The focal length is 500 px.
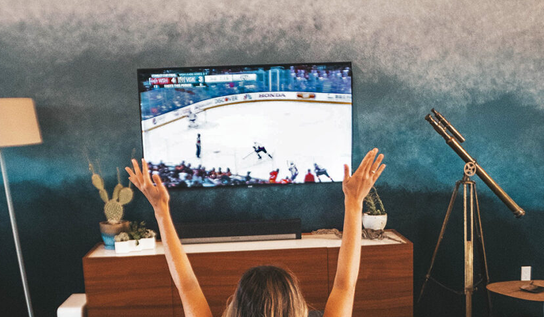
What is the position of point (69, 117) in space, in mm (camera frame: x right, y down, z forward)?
(-1440, -291, 3483)

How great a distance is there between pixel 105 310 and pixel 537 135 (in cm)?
327

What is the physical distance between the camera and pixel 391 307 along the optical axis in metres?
3.31

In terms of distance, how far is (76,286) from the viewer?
358 cm

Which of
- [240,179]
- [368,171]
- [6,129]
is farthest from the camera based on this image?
[240,179]

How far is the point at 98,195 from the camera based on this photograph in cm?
354

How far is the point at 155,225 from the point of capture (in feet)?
11.8

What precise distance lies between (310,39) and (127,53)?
129cm

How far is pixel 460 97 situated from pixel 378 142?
68 centimetres

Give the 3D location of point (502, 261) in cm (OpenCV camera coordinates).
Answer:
(171, 77, 376)

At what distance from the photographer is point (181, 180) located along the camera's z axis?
350 centimetres

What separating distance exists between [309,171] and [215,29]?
120cm

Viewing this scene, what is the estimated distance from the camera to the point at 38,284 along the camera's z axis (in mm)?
3563

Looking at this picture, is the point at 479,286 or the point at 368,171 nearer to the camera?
the point at 368,171

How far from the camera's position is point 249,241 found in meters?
3.40

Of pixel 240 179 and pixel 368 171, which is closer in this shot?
pixel 368 171

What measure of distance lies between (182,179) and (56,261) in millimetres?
1120

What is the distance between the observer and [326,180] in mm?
3570

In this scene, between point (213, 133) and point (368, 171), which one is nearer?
point (368, 171)

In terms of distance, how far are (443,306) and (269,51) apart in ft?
7.50

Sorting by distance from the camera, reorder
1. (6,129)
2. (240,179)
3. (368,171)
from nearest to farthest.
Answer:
1. (368,171)
2. (6,129)
3. (240,179)

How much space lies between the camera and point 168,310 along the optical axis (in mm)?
3188

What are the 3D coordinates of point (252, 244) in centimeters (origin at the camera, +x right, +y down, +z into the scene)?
(-13, 58, 332)
